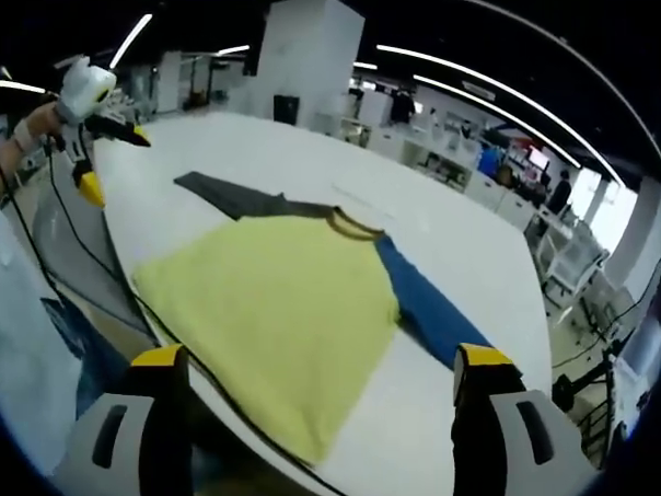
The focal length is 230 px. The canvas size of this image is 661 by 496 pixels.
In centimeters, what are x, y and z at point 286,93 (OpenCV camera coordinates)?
(-58.2, -209.8, 260.7)

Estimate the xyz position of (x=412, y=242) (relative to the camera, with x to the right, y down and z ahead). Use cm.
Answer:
(19.5, -1.3, 53.2)

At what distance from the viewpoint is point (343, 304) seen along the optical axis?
34.1 centimetres

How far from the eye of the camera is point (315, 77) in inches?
95.65

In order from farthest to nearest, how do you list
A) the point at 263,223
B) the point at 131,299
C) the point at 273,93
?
the point at 273,93, the point at 263,223, the point at 131,299

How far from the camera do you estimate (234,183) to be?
58.2 centimetres

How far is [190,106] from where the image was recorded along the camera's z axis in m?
4.532

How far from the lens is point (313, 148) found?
100.0 centimetres

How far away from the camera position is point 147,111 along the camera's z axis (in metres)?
3.610

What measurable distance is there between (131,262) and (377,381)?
1.423ft

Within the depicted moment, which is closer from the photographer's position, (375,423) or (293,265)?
(375,423)

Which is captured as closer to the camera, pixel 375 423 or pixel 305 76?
pixel 375 423

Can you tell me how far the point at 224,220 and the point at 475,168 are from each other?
2.469 m

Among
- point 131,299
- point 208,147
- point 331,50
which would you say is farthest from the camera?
point 331,50

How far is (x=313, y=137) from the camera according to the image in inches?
46.53

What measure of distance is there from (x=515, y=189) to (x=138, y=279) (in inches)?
108.95

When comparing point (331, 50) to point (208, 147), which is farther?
point (331, 50)

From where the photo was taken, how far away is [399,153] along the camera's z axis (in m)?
2.285

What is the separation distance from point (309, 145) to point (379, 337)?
97.3 cm

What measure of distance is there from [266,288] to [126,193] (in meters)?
0.528

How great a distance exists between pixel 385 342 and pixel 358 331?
0.043m

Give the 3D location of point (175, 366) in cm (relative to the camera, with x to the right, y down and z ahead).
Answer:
(-6.2, 4.8, 6.9)

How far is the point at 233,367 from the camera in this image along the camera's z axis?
226mm
